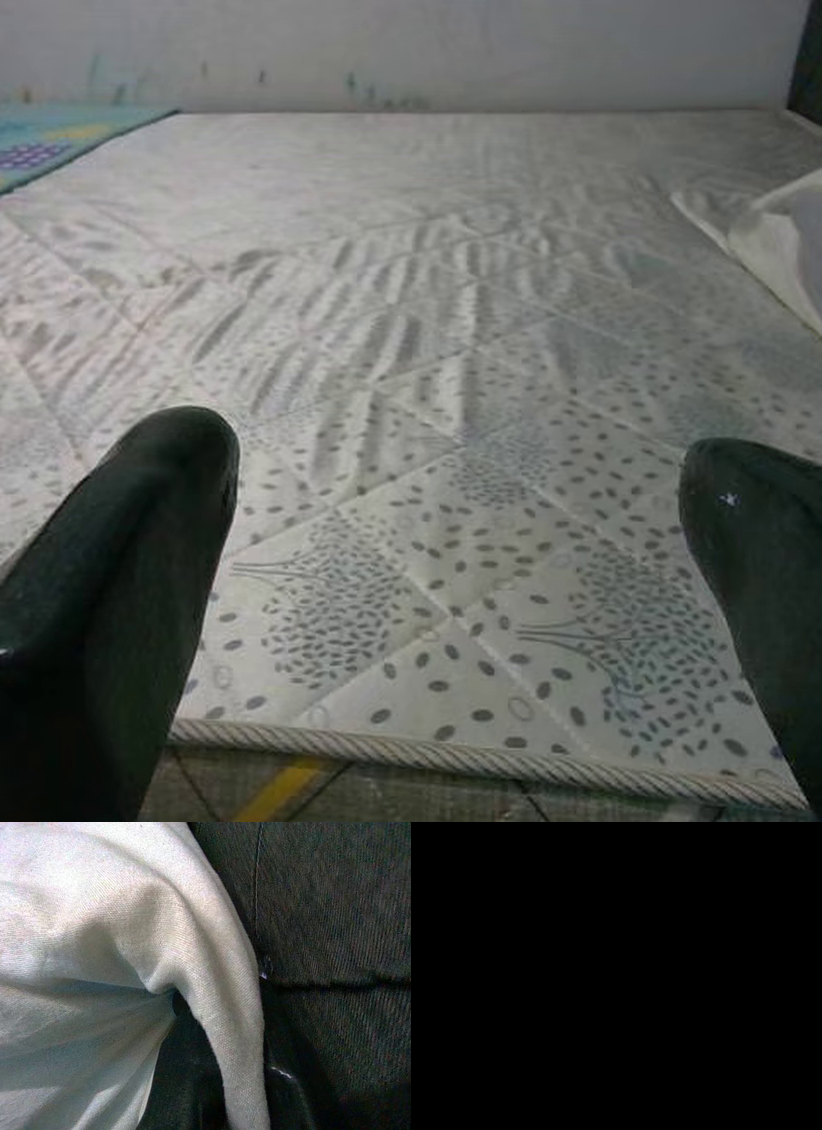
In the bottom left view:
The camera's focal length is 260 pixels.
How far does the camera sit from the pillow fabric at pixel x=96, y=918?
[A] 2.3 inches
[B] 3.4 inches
[A] 2.3 inches
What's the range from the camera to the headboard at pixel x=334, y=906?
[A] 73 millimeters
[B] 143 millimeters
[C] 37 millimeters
[A] 73 millimeters
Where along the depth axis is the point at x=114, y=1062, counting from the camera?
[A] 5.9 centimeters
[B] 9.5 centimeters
[B] 9.5 centimeters
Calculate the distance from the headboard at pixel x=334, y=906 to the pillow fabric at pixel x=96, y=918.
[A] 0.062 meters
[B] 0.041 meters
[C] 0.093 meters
[A] 0.062 meters
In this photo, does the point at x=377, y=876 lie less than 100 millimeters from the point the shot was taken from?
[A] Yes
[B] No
[A] Yes
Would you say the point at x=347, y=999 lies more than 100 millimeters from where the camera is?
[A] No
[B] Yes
[A] No
